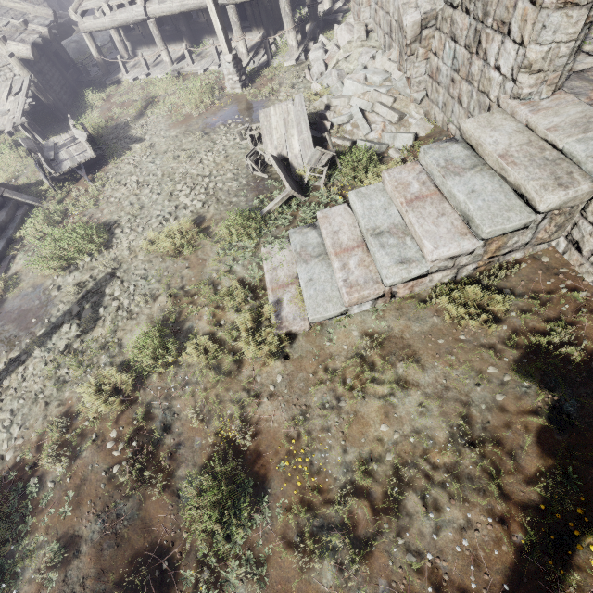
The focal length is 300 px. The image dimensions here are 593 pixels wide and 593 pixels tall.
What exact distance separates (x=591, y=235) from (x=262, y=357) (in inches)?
218

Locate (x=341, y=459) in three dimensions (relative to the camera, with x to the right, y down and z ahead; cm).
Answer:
(70, 253, 461)

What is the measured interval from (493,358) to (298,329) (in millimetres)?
3211

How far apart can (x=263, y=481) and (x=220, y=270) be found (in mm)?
4411

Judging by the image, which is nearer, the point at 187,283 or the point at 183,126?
the point at 187,283

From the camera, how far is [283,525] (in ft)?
14.7

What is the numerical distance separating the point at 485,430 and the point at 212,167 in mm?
9628

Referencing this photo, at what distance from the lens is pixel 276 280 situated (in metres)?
6.46

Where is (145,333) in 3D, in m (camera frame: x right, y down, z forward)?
(-3.28, 0.80, 6.45)

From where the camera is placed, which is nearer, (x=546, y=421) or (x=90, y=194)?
(x=546, y=421)

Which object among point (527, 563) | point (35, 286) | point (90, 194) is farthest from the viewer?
point (90, 194)

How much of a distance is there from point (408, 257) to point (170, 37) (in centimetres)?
1893

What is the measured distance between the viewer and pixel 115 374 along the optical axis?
5.86 meters

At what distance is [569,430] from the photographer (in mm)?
3801

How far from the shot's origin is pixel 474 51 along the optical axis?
5.72 m

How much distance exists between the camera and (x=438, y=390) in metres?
4.57

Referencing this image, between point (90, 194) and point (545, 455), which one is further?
point (90, 194)

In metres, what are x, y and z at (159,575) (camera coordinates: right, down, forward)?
(-2.11, 4.31, 4.57)

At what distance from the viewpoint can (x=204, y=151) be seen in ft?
33.0

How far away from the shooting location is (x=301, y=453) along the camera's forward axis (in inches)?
194

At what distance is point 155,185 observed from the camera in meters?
9.65

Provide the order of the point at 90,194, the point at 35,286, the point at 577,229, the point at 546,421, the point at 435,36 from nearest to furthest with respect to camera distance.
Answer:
1. the point at 546,421
2. the point at 577,229
3. the point at 435,36
4. the point at 35,286
5. the point at 90,194

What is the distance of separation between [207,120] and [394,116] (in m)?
7.26
